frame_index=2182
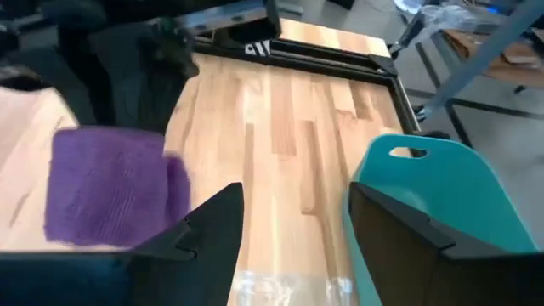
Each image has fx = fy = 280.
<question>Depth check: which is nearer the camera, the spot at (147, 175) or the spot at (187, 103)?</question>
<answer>spot at (147, 175)</answer>
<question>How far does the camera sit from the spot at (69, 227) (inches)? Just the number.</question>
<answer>4.5</answer>
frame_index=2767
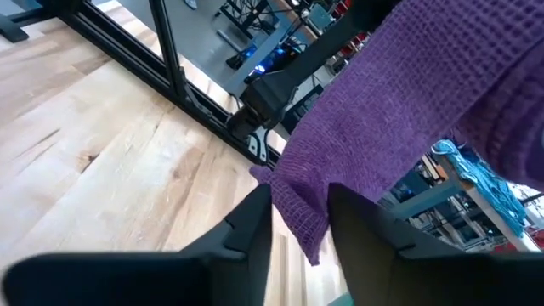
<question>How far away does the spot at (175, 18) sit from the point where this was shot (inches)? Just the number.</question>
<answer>92.4</answer>
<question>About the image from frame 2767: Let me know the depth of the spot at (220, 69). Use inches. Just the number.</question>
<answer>93.7</answer>
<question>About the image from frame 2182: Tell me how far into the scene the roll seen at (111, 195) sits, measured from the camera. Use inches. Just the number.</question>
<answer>4.8</answer>
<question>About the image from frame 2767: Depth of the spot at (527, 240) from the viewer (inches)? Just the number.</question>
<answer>57.5</answer>
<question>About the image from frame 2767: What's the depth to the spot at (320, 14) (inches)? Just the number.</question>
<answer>86.8</answer>
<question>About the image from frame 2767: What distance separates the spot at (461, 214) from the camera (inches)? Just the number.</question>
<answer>90.3</answer>
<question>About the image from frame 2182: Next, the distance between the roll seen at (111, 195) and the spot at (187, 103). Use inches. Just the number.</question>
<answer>14.4</answer>
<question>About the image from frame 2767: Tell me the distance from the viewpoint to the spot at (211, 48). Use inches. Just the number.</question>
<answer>98.2</answer>
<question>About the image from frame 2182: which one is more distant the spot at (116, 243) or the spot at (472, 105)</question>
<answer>spot at (472, 105)</answer>
